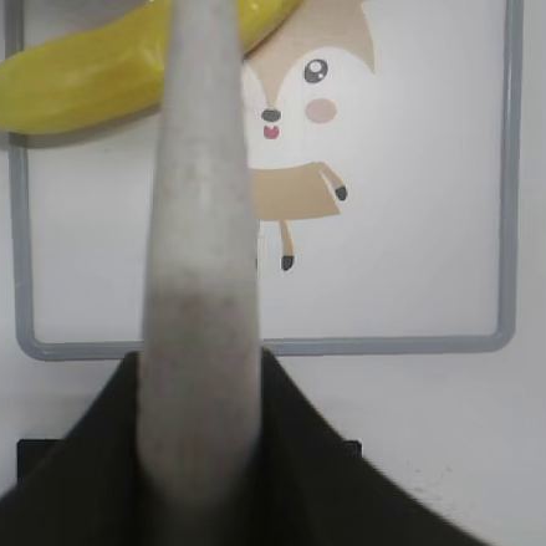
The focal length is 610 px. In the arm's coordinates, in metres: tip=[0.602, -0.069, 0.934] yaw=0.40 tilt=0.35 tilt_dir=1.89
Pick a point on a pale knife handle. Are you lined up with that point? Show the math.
Pale knife handle: at (198, 249)
Where the gripper would land: (200, 404)
Error right in the picture ~ -0.001 m
Error up in the picture ~ 0.032 m
Picture right, in the arm's axes = (cos(yaw), sin(yaw)) = (cos(0.40), sin(0.40)) = (0.921, 0.389)
Picture up, in the arm's axes = (-sin(yaw), cos(yaw)) = (-0.389, 0.921)
Move = error right * picture right + error up * picture up = -0.001 * (0.921, 0.389) + 0.032 * (-0.389, 0.921) = (-0.013, 0.029) m
New position = tip + move = (0.602, -0.069) + (-0.013, 0.029) = (0.589, -0.040) m
Distance to move = sqrt((-0.013)**2 + 0.029**2) = 0.032 m
Lined up (within 0.02 m)? 0.032 >= 0.02, so no
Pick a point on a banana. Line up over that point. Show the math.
Banana: at (93, 75)
Where the gripper would land: (200, 404)
Error right in the picture ~ -0.034 m
Error up in the picture ~ 0.092 m
Picture right, in the arm's axes = (cos(yaw), sin(yaw)) = (cos(0.40), sin(0.40)) = (0.921, 0.389)
Picture up, in the arm's axes = (-sin(yaw), cos(yaw)) = (-0.389, 0.921)
Move = error right * picture right + error up * picture up = -0.034 * (0.921, 0.389) + 0.092 * (-0.389, 0.921) = (-0.067, 0.072) m
New position = tip + move = (0.602, -0.069) + (-0.067, 0.072) = (0.535, 0.003) m
Distance to move = sqrt((-0.067)**2 + 0.072**2) = 0.098 m
Lined up already (within 0.02 m)? 0.098 >= 0.02, so no
